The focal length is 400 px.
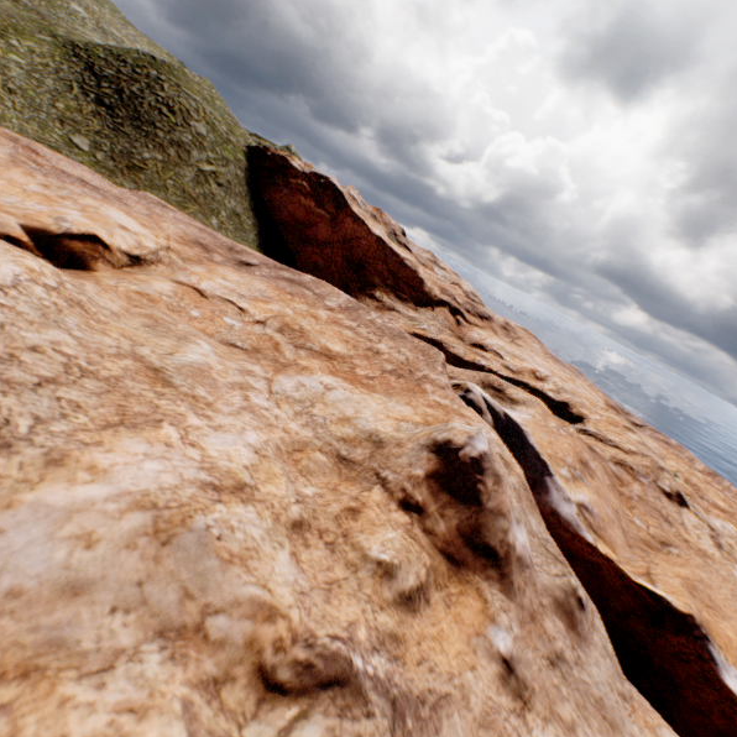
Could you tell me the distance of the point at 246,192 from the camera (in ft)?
124

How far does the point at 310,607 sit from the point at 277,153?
42.1m

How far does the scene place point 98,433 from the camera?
939 cm

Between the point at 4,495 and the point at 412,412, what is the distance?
14.5 metres

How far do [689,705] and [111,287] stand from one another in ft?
98.1

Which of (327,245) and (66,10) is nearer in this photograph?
(327,245)

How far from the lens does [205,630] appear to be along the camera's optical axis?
285 inches

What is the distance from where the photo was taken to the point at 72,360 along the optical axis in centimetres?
1066

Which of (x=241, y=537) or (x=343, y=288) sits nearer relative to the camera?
(x=241, y=537)

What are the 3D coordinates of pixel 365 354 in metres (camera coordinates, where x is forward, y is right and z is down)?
(21.87, -0.15, -0.80)

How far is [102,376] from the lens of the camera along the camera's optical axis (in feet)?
36.1

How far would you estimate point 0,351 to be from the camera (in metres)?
9.30

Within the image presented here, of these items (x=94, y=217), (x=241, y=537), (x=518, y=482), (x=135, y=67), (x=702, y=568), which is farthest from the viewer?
(x=135, y=67)

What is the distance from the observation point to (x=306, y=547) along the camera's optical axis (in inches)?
408

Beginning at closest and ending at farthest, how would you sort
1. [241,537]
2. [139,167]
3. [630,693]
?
[241,537] < [630,693] < [139,167]

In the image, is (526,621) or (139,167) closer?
(526,621)

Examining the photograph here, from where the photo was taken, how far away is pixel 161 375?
494 inches

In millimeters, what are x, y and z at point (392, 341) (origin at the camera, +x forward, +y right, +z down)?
(24041, 1485, -1636)

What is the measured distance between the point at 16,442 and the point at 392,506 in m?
9.66

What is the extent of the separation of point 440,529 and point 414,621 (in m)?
3.08

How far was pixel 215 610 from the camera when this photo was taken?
7.52 metres

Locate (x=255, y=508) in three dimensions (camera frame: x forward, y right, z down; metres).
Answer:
(9.94, -2.81, 3.49)

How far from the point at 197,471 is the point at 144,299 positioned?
10.5m
